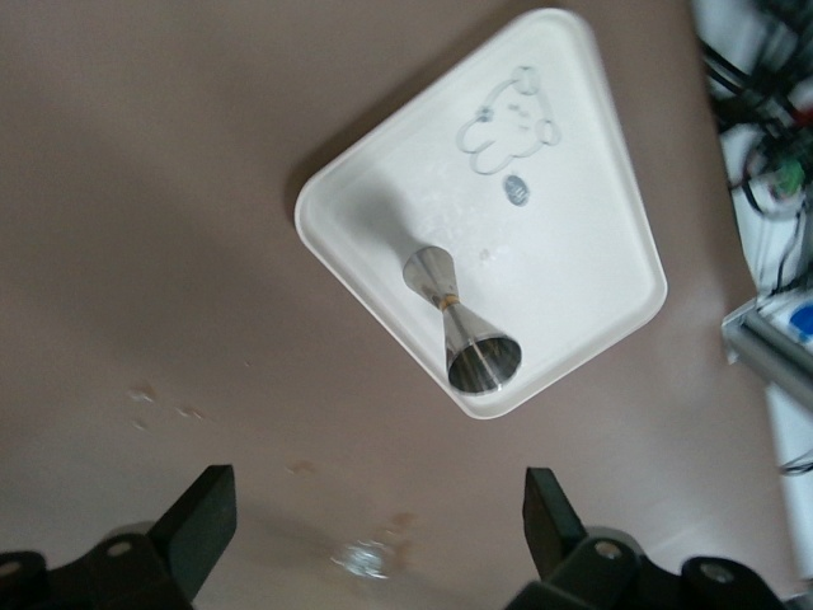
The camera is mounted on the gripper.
Q: Do you know how wide the tray is?
[A] 5.4 in
[B] 9.0 in
A: B
